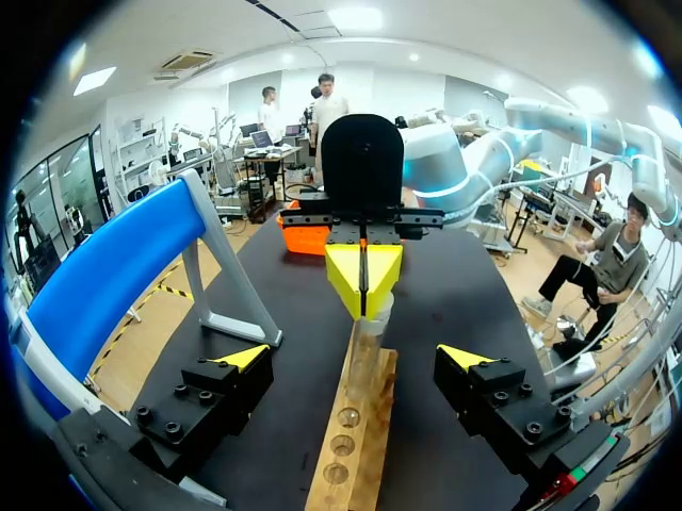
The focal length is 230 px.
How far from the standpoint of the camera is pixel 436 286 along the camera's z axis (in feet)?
1.519

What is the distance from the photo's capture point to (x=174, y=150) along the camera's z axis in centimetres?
182.0

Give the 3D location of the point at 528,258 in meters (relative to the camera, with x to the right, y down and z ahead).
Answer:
(2.056, -0.098, 2.051)

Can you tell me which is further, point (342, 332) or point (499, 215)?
point (499, 215)

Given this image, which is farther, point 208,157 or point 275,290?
point 208,157

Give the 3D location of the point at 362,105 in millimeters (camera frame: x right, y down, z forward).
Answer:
(243, -3485, 3997)

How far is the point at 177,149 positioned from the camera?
6.045 ft

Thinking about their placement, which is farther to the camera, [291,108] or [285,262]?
[291,108]

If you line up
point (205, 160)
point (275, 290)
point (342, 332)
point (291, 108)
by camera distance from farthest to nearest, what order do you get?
point (291, 108) → point (205, 160) → point (275, 290) → point (342, 332)

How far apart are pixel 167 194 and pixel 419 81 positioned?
17.844 ft

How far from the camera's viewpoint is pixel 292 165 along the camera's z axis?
11.946 ft

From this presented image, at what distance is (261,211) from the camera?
2456 mm

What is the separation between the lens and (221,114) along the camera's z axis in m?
4.241

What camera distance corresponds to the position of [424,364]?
31.5 centimetres

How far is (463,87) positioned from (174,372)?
594.4 cm

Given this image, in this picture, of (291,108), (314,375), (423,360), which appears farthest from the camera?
(291,108)

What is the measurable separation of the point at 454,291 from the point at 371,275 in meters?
0.407

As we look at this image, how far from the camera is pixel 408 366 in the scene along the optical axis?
313 millimetres

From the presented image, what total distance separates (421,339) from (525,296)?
5.808 ft

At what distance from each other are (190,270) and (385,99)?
5.192 m

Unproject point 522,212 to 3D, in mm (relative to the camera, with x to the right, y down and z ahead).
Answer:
(3058, -971, 3113)

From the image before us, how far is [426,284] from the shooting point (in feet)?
1.538

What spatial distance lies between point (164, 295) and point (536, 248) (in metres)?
4.100
